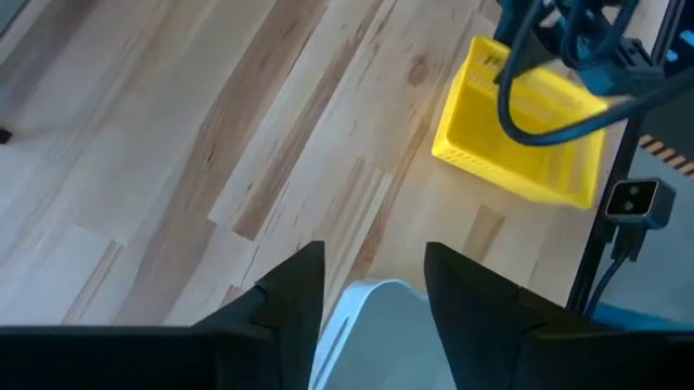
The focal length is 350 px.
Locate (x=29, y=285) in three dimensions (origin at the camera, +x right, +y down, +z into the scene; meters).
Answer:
(-0.238, 0.065, 0.259)

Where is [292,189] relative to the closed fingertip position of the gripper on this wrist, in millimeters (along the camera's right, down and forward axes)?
(-61, -27, 202)

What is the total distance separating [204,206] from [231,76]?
0.383ft

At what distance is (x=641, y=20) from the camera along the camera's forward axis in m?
0.43

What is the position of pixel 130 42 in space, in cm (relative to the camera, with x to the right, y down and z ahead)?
(-18.4, -13.1, 29.2)

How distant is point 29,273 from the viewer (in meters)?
0.26

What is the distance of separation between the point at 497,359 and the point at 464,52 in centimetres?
36.4

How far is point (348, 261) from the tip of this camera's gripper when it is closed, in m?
0.21

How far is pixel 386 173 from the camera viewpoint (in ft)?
1.09

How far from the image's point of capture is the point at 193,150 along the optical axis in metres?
0.29

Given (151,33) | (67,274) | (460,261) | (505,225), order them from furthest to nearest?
(505,225), (151,33), (67,274), (460,261)

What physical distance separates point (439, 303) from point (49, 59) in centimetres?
35.1

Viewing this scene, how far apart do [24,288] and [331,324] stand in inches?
9.15

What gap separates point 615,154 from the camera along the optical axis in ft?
1.29

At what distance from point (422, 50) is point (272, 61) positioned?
0.494 ft

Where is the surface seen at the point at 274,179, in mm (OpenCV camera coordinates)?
(-66, -17, 309)

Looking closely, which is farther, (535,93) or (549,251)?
(549,251)

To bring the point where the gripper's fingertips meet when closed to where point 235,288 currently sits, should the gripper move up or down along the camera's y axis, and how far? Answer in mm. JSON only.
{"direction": "down", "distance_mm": 56}

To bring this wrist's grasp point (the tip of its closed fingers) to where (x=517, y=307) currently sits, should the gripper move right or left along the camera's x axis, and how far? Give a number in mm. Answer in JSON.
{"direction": "right", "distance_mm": 22}

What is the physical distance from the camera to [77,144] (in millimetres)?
276

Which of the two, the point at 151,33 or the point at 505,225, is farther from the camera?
the point at 505,225

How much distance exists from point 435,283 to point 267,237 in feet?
0.75

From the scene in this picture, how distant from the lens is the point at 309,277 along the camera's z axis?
3.09 inches

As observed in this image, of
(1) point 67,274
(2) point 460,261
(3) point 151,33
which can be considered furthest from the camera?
(3) point 151,33

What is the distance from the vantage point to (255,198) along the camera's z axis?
0.995ft

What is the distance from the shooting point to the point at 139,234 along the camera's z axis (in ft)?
0.92

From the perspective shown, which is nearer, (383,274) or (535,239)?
(383,274)
